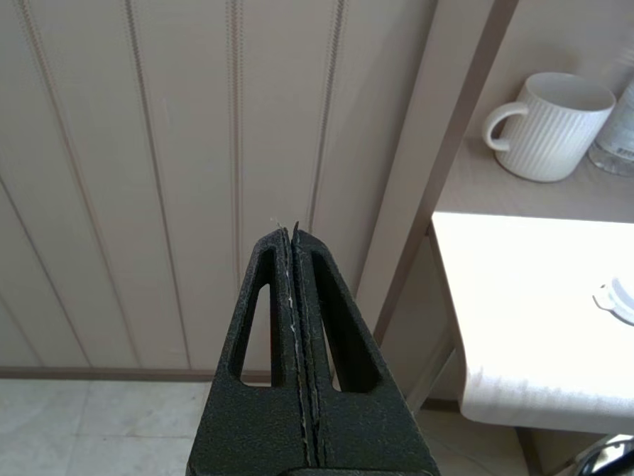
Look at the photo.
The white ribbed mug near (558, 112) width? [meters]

0.094 m

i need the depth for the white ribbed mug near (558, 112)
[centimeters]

47.8 cm

